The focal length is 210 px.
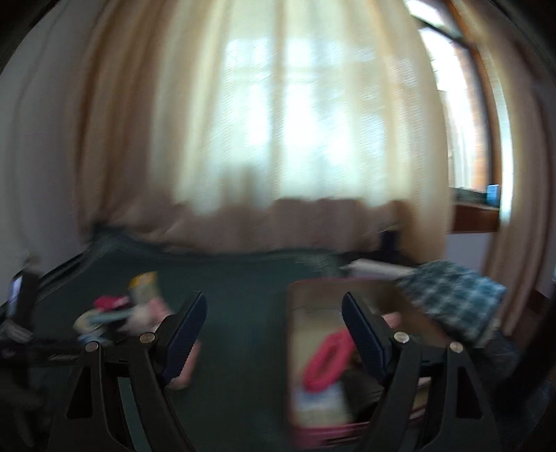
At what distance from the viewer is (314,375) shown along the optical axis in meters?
0.185

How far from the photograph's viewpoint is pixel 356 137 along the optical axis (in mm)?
511

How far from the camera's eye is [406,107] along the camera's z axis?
426 mm

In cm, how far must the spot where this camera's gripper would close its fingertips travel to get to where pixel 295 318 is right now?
22.6

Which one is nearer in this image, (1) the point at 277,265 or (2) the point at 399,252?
(1) the point at 277,265

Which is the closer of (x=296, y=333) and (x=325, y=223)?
(x=296, y=333)

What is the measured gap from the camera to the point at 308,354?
0.830 feet

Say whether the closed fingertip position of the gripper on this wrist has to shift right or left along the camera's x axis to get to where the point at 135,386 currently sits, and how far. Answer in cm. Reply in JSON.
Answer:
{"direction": "left", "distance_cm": 4.5}

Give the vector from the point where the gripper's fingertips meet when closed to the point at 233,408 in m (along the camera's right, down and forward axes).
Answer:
(-0.045, 0.149, 0.044)

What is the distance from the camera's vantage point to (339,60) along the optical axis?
431 mm

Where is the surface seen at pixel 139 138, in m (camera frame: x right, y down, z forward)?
(-0.379, -0.279, 0.469)

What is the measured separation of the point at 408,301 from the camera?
26.2 cm

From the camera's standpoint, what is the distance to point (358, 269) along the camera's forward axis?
46.2 centimetres

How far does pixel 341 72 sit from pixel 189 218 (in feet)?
1.969

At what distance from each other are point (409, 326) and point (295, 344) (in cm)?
17.1

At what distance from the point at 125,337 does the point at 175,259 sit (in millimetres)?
345

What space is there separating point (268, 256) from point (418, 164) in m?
0.491

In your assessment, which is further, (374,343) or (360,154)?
(360,154)

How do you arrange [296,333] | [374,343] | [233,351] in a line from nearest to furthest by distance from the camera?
[374,343], [233,351], [296,333]

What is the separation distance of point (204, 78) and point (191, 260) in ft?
1.675

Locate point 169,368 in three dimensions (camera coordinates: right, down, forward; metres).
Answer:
(-0.039, 0.049, 0.061)

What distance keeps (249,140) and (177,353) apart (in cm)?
51.6

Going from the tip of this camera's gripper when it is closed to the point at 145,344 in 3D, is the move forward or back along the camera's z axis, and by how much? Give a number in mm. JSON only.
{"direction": "back", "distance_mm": 64}

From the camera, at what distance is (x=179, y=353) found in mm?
72

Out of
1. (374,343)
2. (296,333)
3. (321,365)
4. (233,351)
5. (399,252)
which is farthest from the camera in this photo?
(399,252)

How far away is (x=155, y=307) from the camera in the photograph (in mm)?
311

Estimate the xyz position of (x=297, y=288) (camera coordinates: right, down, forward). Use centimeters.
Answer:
(3.8, 8.3, 33.7)
